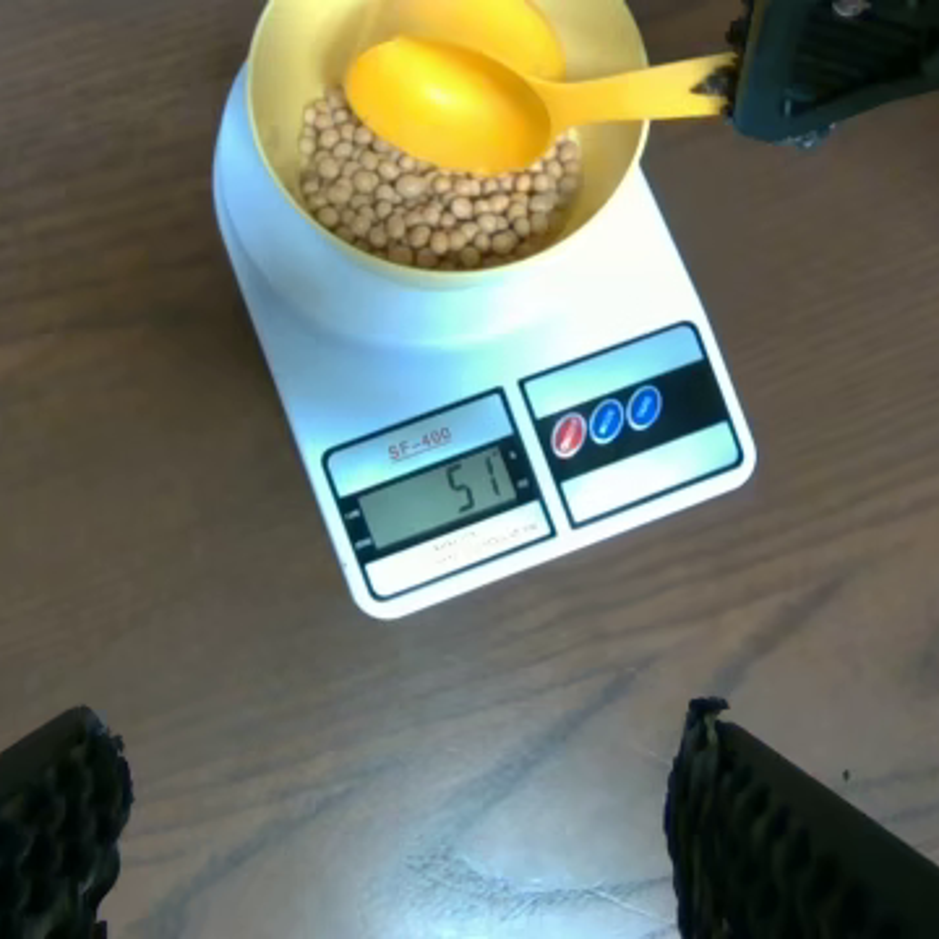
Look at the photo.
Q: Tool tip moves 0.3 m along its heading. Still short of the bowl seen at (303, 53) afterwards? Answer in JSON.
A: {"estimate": false}
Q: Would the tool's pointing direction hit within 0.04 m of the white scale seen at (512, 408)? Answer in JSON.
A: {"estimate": false}
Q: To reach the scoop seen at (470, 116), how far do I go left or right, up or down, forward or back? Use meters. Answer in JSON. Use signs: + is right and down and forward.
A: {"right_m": 0.020, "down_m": -0.056, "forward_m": 0.210}
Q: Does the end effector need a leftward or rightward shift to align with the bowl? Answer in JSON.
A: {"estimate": "left"}
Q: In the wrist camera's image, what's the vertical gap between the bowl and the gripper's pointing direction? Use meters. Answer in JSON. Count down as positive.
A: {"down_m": -0.074}
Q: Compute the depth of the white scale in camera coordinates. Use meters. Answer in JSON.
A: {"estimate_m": 0.295}
